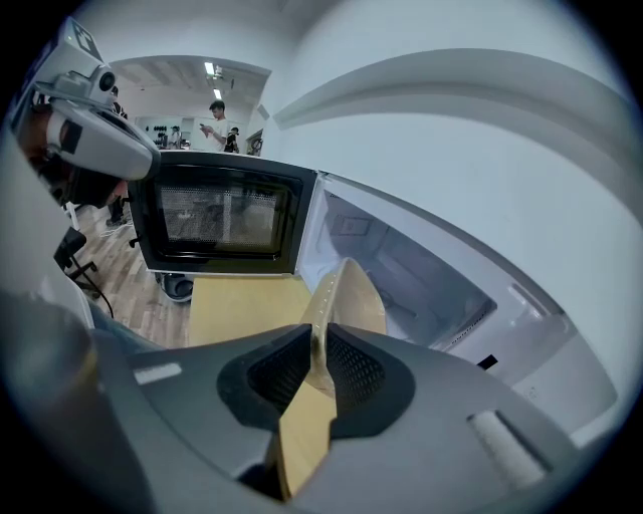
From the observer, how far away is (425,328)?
25.8 centimetres

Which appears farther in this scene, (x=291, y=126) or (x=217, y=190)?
(x=291, y=126)

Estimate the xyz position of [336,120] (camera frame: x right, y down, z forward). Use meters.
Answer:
(0.097, -0.879, 0.810)

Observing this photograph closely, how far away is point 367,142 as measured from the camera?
627 millimetres

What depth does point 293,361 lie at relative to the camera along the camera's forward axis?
0.082 meters

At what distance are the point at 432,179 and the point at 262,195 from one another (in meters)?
0.520

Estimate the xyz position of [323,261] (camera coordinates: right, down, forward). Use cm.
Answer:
(0.4, 1.9, 36.9)

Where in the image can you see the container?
(351, 296)

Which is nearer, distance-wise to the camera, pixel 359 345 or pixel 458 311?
pixel 359 345

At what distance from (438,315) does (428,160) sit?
0.492m

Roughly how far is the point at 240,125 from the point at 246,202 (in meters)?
5.701

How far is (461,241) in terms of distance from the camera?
0.095 meters

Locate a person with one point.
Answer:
[217, 121]

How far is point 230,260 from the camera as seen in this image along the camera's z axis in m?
0.296

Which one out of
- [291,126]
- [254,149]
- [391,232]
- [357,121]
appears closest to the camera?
[391,232]

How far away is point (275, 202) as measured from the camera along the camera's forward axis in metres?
0.267

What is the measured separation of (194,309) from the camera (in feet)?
0.752

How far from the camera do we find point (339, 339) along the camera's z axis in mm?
88

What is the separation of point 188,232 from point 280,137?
2.248 m
